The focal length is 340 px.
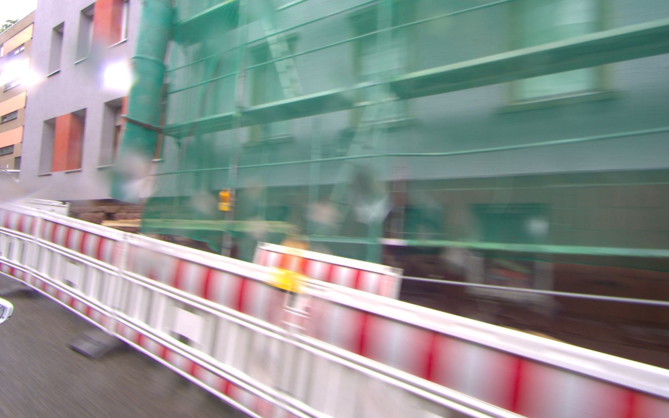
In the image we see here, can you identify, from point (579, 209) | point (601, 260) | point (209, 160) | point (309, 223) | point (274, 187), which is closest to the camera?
point (601, 260)

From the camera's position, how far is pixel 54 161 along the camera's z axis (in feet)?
38.1

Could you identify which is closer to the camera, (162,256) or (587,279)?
(587,279)

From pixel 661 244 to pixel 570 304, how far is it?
1030mm

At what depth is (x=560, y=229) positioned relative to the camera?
374cm

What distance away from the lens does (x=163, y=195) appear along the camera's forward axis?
21.4 feet

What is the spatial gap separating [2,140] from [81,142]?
27.1 m

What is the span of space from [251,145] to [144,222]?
261 centimetres

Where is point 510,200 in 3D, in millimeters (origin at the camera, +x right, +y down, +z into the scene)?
(2138, -209, 4206)

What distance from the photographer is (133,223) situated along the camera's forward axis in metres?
7.42

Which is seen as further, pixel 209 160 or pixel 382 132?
pixel 209 160

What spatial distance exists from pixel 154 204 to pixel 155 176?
0.55 metres

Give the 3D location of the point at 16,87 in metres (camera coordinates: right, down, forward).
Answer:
(-25.85, -10.21, 27.82)

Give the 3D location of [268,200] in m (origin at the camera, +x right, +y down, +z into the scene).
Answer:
(-1.21, -0.31, 6.16)

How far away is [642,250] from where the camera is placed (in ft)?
9.99

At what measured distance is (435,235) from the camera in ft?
16.5

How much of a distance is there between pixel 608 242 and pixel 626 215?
0.33 meters

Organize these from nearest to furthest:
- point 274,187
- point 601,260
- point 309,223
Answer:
point 601,260, point 309,223, point 274,187

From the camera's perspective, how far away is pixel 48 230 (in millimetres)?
4360

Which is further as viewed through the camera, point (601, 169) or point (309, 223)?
point (309, 223)

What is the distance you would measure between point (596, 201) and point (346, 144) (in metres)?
3.46

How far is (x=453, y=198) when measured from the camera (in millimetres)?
4555

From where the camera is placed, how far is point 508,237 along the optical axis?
432 cm
